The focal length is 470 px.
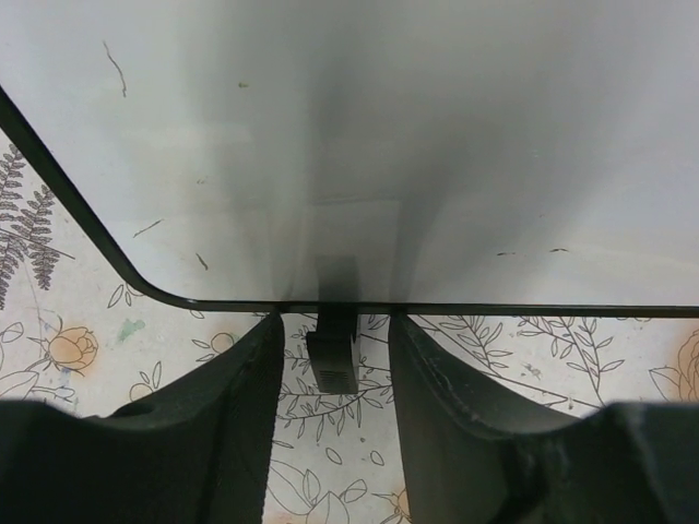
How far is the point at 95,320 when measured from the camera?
0.17 m

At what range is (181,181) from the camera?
10.4 centimetres

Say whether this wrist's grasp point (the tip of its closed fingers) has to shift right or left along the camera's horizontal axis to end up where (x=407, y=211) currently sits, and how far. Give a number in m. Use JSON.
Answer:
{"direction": "right", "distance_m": 0.017}

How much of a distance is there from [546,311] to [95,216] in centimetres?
13.3

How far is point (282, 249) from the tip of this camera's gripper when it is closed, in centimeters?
3.6

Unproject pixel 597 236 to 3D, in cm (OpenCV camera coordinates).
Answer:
(5.9, -0.6, 11.3)

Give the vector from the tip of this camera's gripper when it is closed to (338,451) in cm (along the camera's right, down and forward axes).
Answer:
(0.0, 4.8, 1.9)

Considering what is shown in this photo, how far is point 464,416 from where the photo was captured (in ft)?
0.24

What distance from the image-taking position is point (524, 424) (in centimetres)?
6.8

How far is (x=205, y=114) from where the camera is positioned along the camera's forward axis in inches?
3.45

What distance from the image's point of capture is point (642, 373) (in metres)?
0.17

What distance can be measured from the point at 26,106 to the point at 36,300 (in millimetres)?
113

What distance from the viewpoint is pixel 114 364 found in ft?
0.57

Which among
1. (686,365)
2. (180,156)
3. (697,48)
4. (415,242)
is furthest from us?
(686,365)

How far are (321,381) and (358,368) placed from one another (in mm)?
22

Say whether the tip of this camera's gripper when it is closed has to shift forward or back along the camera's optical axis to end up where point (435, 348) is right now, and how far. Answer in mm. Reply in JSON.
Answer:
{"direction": "back", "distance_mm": 36}

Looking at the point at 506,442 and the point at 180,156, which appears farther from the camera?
the point at 180,156

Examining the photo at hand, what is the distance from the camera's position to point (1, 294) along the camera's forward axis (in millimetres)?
176

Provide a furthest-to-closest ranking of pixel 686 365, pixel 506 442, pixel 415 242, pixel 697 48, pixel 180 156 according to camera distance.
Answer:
1. pixel 686 365
2. pixel 415 242
3. pixel 180 156
4. pixel 697 48
5. pixel 506 442

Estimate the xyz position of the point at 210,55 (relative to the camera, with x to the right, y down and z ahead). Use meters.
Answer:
(-0.023, -0.034, 0.077)

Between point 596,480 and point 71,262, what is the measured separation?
18.7cm

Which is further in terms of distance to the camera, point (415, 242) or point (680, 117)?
point (415, 242)

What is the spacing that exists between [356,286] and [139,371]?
9.3 centimetres

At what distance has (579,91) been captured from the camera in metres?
0.08

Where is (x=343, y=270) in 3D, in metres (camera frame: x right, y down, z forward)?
(-0.002, 0.002, 0.132)

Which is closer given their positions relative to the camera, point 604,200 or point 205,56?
point 205,56

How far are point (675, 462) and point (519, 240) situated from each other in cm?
8.8
